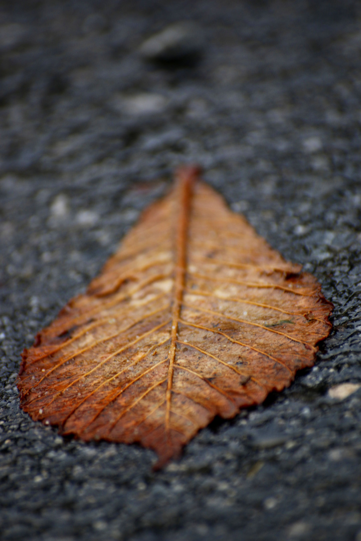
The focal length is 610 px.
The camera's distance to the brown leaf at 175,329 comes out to 12.5cm.
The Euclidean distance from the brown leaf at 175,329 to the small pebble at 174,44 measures 13.2cm.
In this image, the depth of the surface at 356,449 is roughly 10.7cm.
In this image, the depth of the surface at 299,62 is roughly 20.0cm.
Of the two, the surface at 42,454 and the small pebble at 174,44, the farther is the small pebble at 174,44.
